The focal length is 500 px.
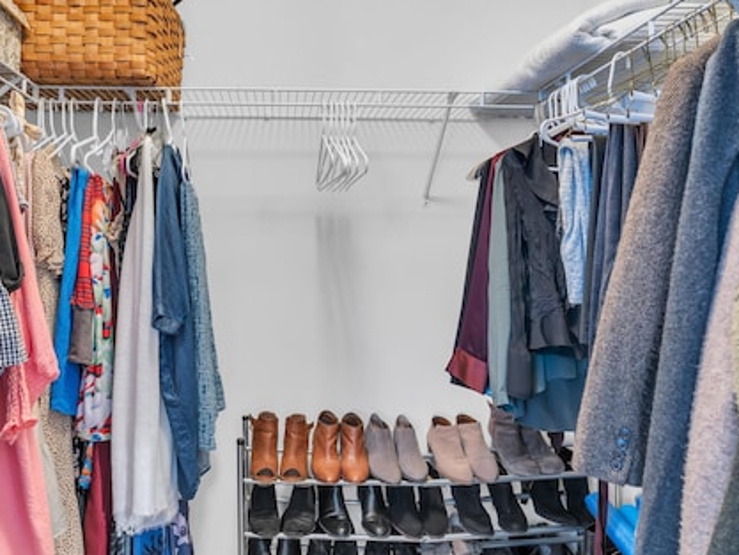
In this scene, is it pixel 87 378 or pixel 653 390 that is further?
pixel 87 378

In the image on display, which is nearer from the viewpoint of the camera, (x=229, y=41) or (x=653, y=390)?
(x=653, y=390)

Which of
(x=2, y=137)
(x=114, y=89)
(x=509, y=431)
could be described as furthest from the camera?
(x=509, y=431)

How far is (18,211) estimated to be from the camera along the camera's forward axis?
868 mm

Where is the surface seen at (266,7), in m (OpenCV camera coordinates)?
(-0.37, -0.95, 1.77)

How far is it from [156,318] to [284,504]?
0.97 metres

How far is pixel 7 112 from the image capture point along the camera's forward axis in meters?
0.99

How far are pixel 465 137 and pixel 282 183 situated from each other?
2.24 ft

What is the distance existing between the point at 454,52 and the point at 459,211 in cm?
57

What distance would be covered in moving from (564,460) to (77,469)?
4.85ft

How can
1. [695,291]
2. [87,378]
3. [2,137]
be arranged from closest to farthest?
[695,291]
[2,137]
[87,378]

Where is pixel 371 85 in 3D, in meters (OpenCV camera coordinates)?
(-0.01, -0.69, 1.84)

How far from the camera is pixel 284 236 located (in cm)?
179

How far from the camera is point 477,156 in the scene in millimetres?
1914

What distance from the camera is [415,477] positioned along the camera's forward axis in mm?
1567

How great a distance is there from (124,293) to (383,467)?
3.09 feet

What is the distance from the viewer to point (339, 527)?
154 centimetres

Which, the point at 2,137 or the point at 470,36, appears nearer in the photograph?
the point at 2,137

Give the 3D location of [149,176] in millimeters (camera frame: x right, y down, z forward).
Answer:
(-549, -252, 1194)

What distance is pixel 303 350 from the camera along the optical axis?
71.4 inches

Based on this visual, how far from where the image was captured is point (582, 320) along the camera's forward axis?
3.71 feet

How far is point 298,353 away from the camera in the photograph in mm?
1808

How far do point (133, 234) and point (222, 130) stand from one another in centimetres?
70
